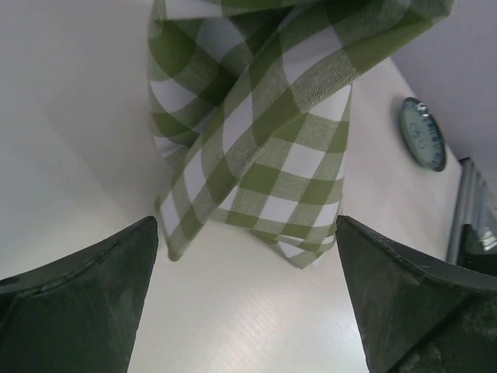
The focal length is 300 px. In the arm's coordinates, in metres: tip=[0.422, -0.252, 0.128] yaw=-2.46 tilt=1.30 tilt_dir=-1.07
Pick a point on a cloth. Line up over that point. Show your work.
Cloth: at (252, 77)
Going straight down, the gripper lands at: (186, 248)
Error right in the image: about -0.012 m (measured in the arm's xy plane; from this camera angle, the point appears right of the landing spot)
Error up in the image: about 0.066 m
Image right, in the arm's axes = (cos(yaw), sin(yaw)) = (cos(-2.46), sin(-2.46)) = (-0.777, -0.630)
Image up, in the arm's axes = (-sin(yaw), cos(yaw)) = (0.630, -0.777)
Move = error right * image right + error up * image up = -0.012 * (-0.777, -0.630) + 0.066 * (0.630, -0.777) = (0.051, -0.044) m
Target = tip + move = (0.422, -0.252) + (0.051, -0.044) = (0.473, -0.296) m
Distance to move = sqrt(0.051^2 + (-0.044)^2) = 0.067 m
Already lined up (within 0.02 m)? 0.067 >= 0.02, so no
